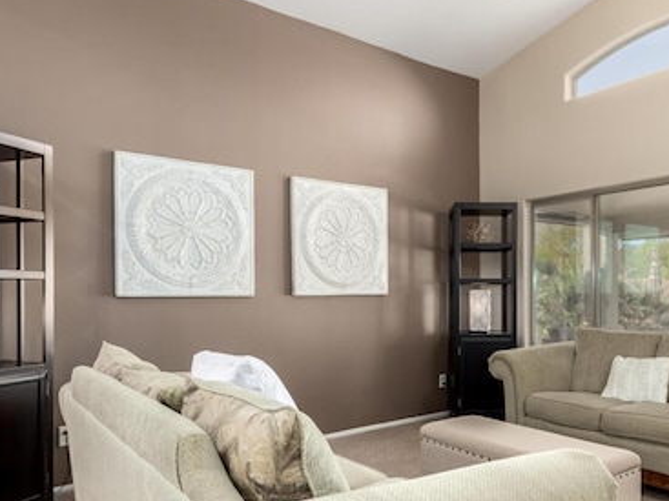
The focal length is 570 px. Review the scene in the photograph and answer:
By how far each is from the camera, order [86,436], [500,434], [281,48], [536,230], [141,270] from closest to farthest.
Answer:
[86,436]
[500,434]
[141,270]
[281,48]
[536,230]

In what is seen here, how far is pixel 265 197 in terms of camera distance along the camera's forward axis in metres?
4.28

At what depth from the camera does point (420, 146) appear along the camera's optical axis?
5.21m

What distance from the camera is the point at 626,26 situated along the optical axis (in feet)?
14.6

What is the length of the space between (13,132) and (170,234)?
98cm

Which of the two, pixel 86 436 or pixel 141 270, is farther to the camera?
pixel 141 270

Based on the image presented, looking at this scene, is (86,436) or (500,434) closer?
(86,436)

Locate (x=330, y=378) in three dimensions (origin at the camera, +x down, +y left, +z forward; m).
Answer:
(1.02, 0.02, 4.51)

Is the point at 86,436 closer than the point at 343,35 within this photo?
Yes

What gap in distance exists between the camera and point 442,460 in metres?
2.72

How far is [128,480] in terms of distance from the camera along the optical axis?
1689mm

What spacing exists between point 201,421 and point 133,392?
1.31ft

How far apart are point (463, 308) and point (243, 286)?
2.18 metres

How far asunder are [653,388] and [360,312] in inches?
88.7

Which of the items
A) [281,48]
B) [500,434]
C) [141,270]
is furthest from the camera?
[281,48]

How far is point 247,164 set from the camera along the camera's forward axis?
166 inches

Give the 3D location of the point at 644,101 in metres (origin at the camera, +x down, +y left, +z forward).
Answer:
(-1.15, -2.39, 4.28)

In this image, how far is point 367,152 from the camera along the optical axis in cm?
486

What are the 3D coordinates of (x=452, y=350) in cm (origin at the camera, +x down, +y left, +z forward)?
(89, -106, 495)

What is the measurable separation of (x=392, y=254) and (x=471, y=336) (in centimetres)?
100

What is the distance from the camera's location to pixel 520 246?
5255 millimetres

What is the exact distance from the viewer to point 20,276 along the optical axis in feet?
9.80

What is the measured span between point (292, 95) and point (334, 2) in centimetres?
73
